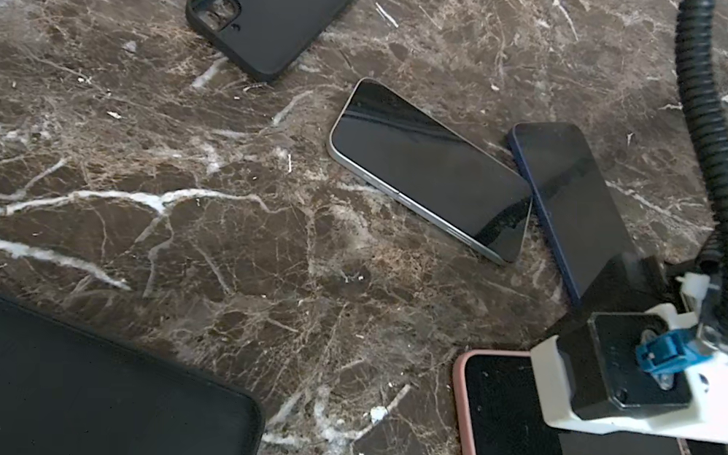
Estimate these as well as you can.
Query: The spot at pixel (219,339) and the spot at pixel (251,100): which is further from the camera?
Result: The spot at pixel (251,100)
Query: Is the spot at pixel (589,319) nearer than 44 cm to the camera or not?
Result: Yes
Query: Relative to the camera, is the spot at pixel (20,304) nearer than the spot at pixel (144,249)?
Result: Yes
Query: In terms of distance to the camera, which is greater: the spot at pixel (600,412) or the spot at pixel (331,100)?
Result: The spot at pixel (331,100)
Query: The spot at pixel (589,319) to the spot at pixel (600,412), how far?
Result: About 3.0 cm
